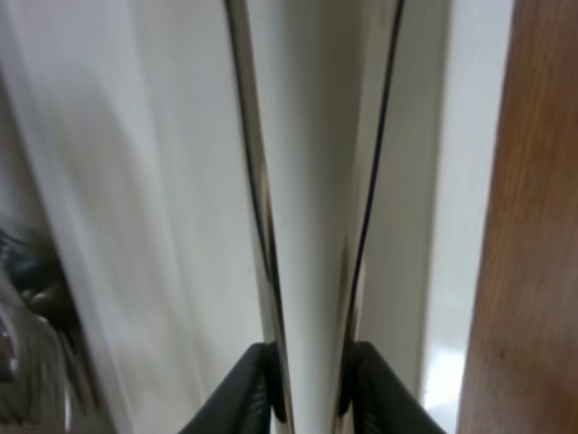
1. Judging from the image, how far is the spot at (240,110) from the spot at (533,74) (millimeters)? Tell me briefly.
Going straight from the spot at (240,110) to the spot at (533,74) covers 111 mm.
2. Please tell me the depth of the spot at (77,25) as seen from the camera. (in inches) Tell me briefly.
The spot at (77,25) lies at roughly 5 in from the camera.
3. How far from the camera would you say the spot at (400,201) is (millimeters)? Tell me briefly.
The depth of the spot at (400,201) is 152 mm.
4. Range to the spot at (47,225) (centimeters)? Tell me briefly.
The spot at (47,225) has a depth from the camera of 15 cm.
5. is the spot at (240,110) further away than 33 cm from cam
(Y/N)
N
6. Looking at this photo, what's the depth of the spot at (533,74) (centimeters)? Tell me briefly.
In camera coordinates, the spot at (533,74) has a depth of 15 cm.
